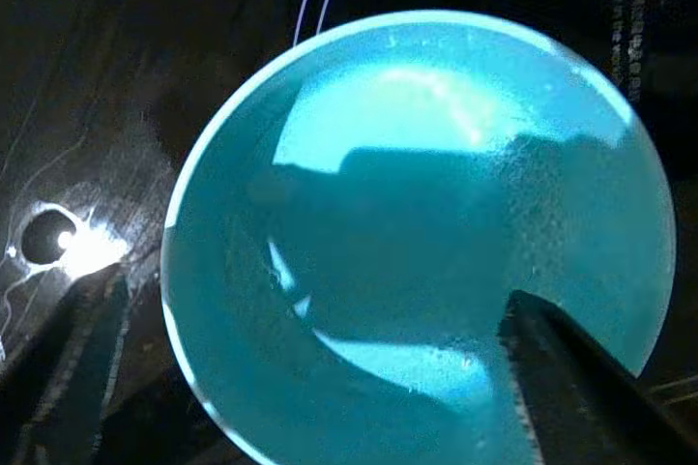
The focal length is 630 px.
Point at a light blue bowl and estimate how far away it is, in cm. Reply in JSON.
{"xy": [423, 175], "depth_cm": 17.7}
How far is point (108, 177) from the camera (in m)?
0.190
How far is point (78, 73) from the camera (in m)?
0.181
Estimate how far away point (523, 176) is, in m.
0.170
